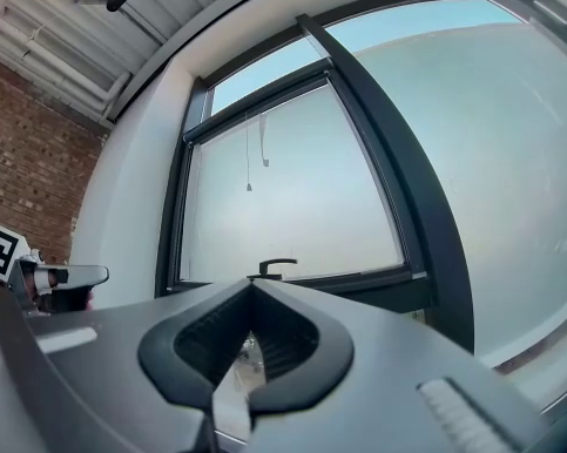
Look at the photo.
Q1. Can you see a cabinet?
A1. no

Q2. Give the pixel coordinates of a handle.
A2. x=265, y=268

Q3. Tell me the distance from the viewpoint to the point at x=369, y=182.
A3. Roughly 19.3 in.

